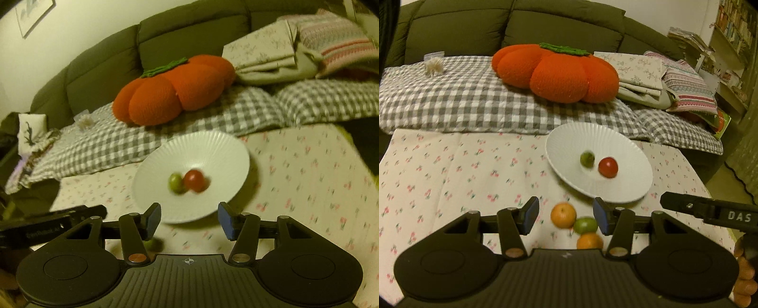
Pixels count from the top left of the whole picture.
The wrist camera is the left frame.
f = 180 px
Operator: is the orange pumpkin cushion @ column 170, row 90 nearer to camera compared to the small green fruit @ column 177, row 183
Write 1 for yes and 0 for no.
Robot: 0
Operator: What's the depth of the white ribbed plate @ column 213, row 147 in this frame, in cm?
Robot: 33.9 centimetres
Operator: In this picture, how far from the camera is pixel column 151, row 109, in cm?
Robot: 36.9 centimetres
Operator: How far does the camera sit from pixel column 253, row 131, in cm?
Robot: 34.0 centimetres
